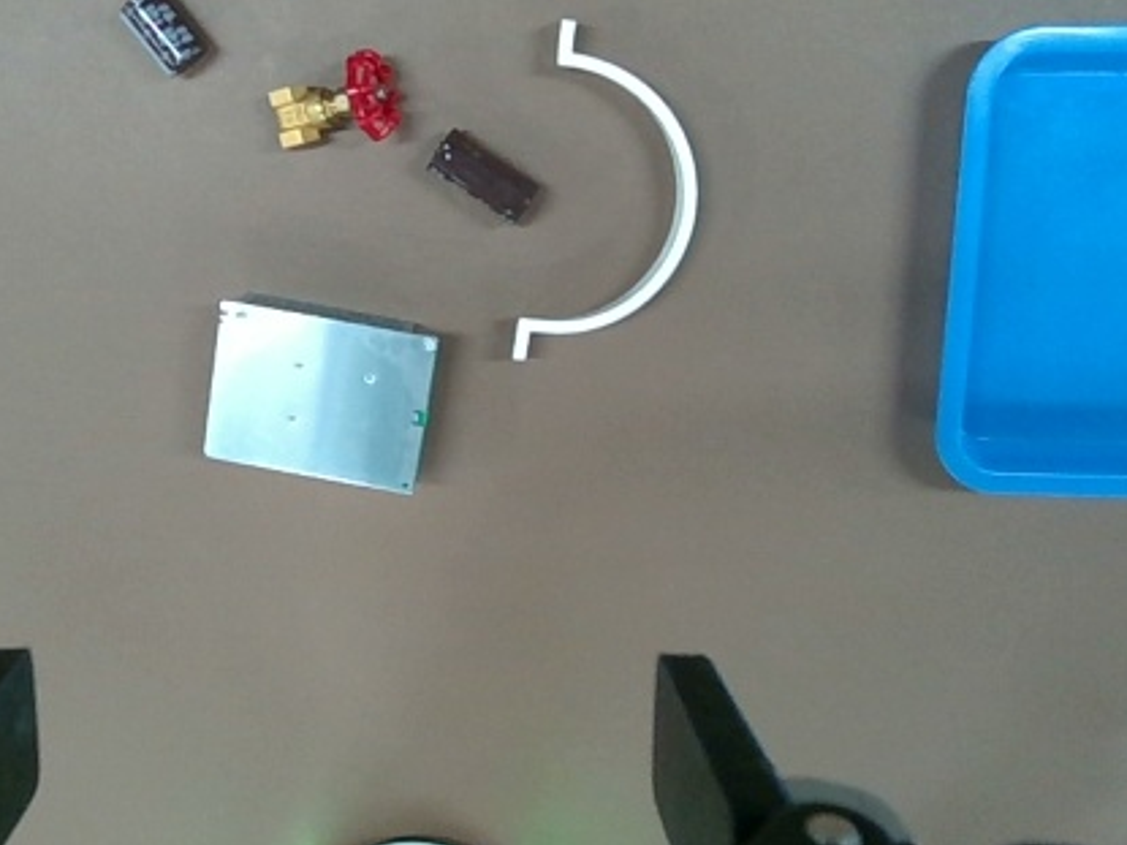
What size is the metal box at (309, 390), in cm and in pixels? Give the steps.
Actual span ~ 12.9 cm
Opposite edges: (213, 372), (427, 412)
Apparent span = sqrt((427 - 213)**2 + (412 - 372)**2) = 218 px
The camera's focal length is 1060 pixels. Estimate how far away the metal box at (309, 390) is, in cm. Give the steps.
Depth = focal length * actual span / apparent span = 1060 * 12.9 / 218 = 62.7 cm
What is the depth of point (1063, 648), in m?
0.648
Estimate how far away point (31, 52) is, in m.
0.643
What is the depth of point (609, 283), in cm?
63.4
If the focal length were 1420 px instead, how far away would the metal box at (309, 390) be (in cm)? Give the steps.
Depth = focal length * actual span / apparent span = 1420 * 12.9 / 218 = 84.0 cm
